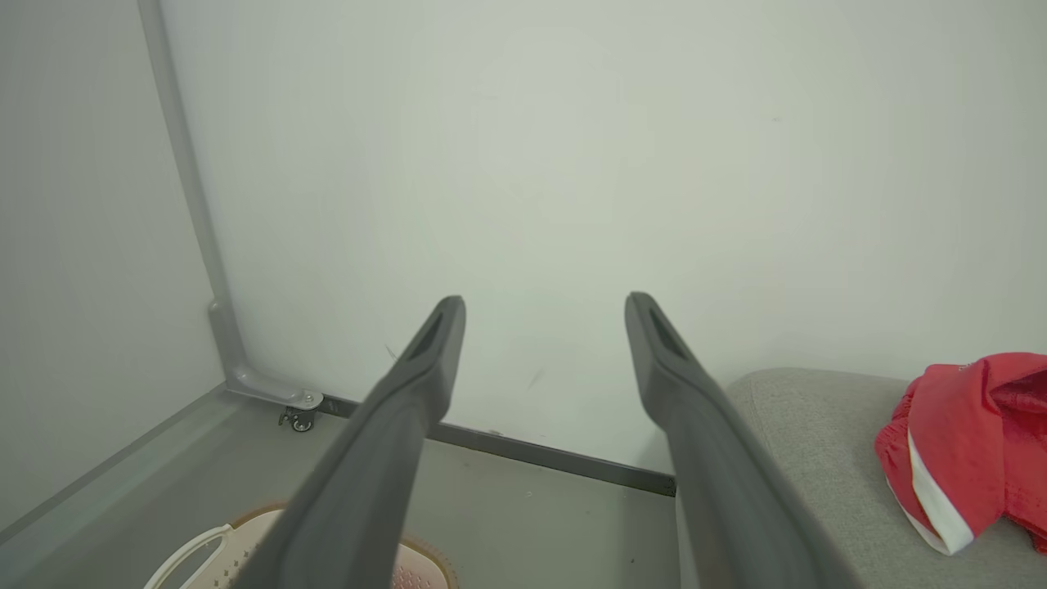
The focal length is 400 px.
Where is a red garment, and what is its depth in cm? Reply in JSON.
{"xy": [968, 415], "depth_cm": 25.1}
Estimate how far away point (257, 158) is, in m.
0.62
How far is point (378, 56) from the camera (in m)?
0.51
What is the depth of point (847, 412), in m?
0.38
